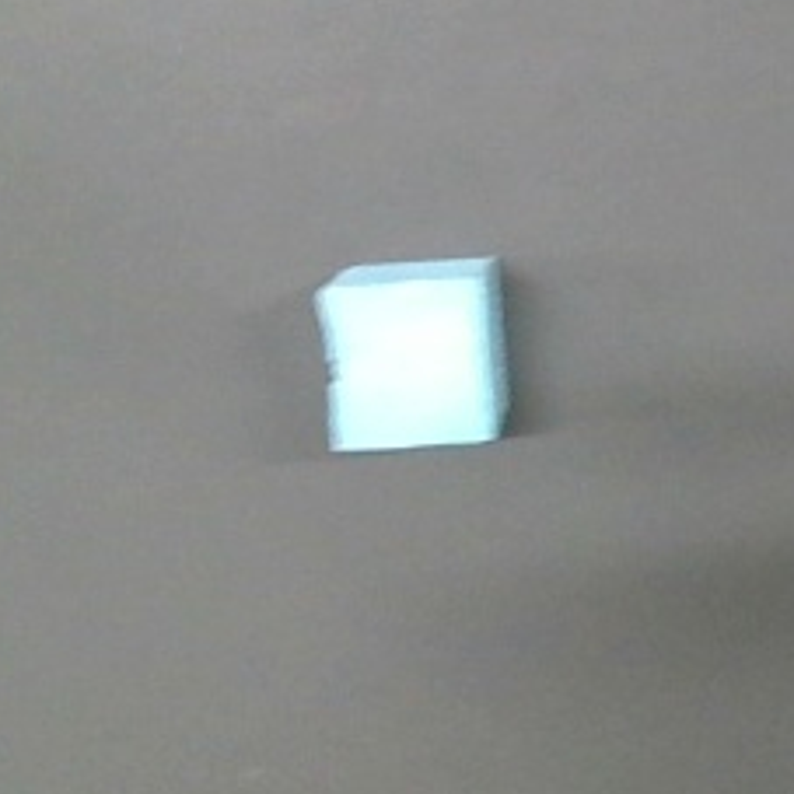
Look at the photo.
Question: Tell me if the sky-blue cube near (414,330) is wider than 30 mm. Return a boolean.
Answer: True

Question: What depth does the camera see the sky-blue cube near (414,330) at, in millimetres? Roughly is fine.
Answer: ~497 mm

